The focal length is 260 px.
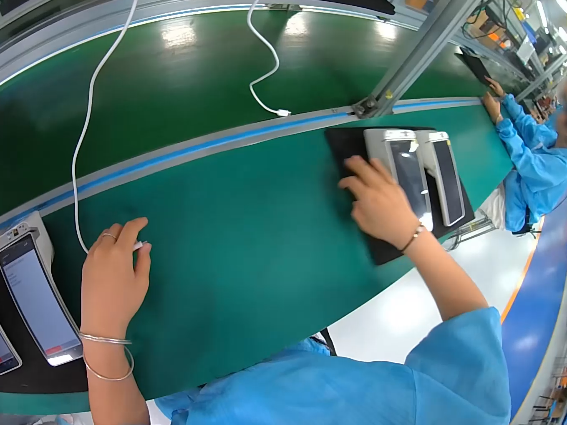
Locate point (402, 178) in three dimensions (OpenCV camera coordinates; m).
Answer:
(0.199, -0.056, 0.393)

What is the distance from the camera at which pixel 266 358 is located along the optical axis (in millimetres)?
302

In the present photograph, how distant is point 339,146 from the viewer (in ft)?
1.404

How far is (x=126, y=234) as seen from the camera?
0.753 ft

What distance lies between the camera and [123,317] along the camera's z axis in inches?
7.87

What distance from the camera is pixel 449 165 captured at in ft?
1.465

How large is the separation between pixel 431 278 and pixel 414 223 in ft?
0.262

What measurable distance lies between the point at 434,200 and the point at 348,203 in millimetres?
195

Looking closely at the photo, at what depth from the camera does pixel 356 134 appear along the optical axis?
17.40 inches

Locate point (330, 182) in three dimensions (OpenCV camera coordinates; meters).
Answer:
(0.073, -0.046, 0.396)

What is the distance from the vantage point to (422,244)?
0.994 ft

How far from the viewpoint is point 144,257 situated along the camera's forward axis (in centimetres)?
25.8

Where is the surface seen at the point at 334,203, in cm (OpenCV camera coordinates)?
(7.8, -1.4, 38.9)

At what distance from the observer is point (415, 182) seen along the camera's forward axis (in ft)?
1.320
